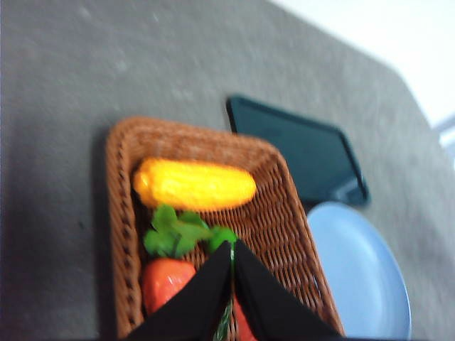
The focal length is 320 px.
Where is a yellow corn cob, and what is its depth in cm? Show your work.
Pixel: (185, 185)
Edge pixels: (192, 209), (196, 161)
Apparent size = √((196 - 192)² + (209 - 161)²) = 48 px
Actual size ≈ 4.4 cm
Depth = focal length · actual size / apparent size = 320 · 4.4 / 48 = 29.3 cm
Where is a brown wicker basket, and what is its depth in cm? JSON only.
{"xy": [271, 223], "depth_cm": 35.1}
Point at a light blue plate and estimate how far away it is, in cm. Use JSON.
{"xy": [364, 276], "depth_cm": 45.3}
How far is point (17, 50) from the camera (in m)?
0.31
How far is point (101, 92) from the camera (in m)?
0.35
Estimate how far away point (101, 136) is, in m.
0.32
